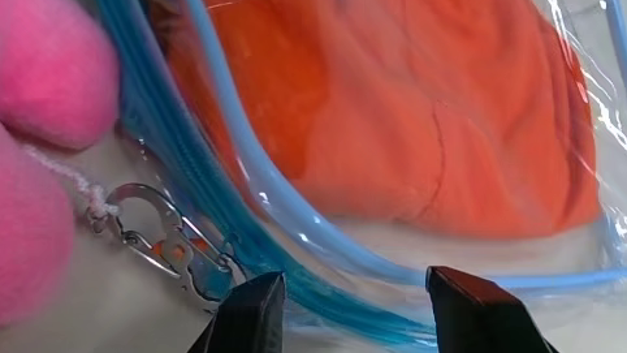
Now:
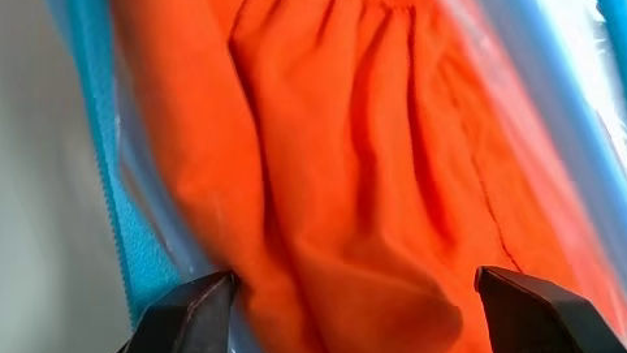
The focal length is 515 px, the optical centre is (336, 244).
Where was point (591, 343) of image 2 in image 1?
on the gripper
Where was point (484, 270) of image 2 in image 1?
on the gripper
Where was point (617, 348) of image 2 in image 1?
on the gripper
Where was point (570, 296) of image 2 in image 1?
on the gripper
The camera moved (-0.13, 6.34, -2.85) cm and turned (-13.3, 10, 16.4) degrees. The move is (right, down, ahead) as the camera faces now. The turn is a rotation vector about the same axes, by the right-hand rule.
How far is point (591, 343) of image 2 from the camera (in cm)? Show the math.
In image 1: it moves with the camera, so can't triangulate
Depth by eye ≈ 6.8 cm
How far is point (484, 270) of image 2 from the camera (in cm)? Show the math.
In image 1: it moves with the camera, so can't triangulate
Depth by eye ≈ 9.4 cm
